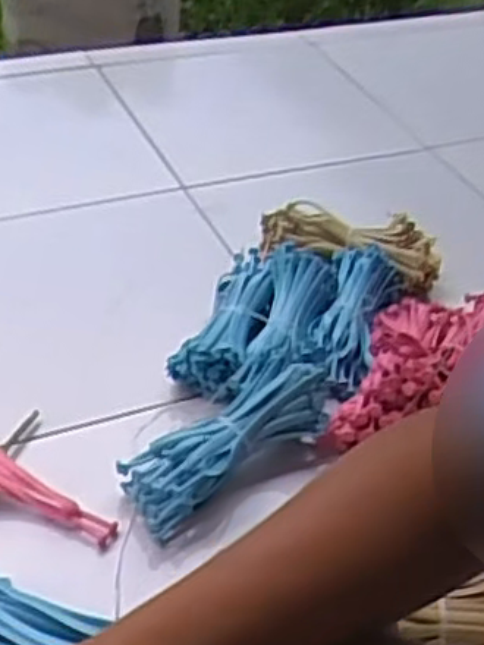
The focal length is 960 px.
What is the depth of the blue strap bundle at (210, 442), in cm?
91.0
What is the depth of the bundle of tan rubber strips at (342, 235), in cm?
117.9
